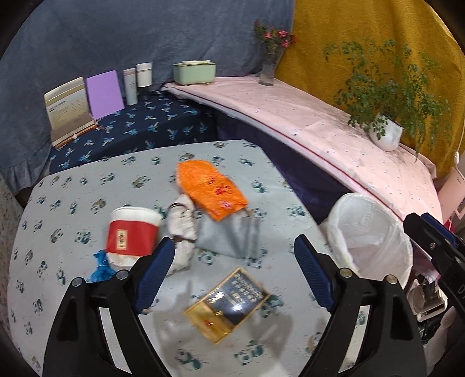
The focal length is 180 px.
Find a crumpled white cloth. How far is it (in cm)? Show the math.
Position in the image: (182, 229)
Endpoints: (168, 234), (196, 233)
Span in pixels = √((196 − 168)² + (234 − 233)²) = 28 px
Physical span ≈ 3.7 cm
Distance = focal length × physical span ÷ span in pixels = 180 × 3.7 ÷ 28 = 23.8 cm
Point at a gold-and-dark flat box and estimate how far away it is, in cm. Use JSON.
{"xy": [230, 302], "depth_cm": 18.0}
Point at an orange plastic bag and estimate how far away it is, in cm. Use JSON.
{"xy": [211, 188], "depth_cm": 28.6}
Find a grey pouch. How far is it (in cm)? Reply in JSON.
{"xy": [230, 235], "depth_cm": 25.8}
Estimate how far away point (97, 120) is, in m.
0.579
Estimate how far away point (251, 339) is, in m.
0.157
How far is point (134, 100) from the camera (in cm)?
71.4
